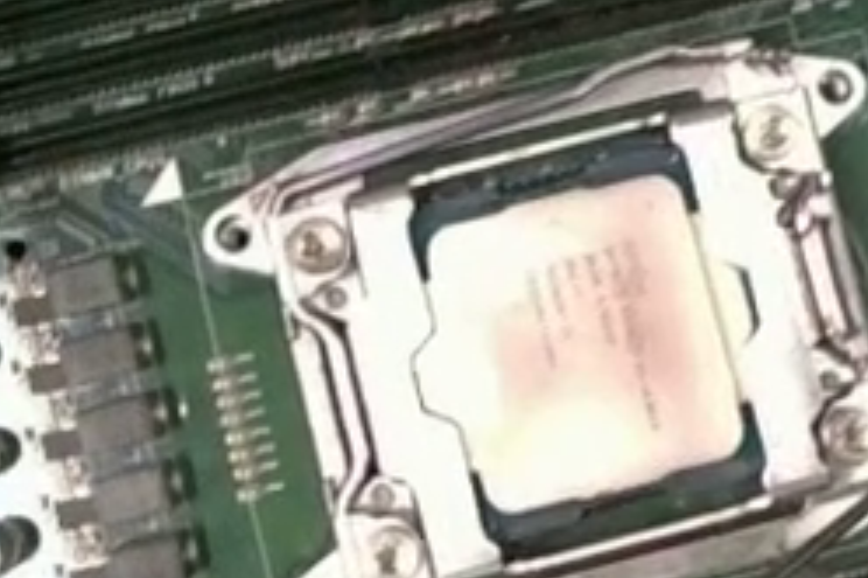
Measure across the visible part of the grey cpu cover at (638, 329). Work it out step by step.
Physical size ≈ 8.3 cm
Endpoints: (313, 422), (852, 268)
Size in pixels = √((852 − 313)² + (422 − 268)²) = 561 px
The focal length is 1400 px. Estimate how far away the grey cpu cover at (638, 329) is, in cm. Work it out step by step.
Distance = focal length × physical size / size in pixels = 1400 × 8.3 / 561 = 20.7 cm
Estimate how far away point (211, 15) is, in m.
0.21
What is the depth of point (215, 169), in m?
0.21
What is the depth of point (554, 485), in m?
0.20
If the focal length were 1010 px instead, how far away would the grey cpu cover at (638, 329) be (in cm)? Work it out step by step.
Distance = focal length × physical size / size in pixels = 1010 × 8.3 / 561 = 14.9 cm
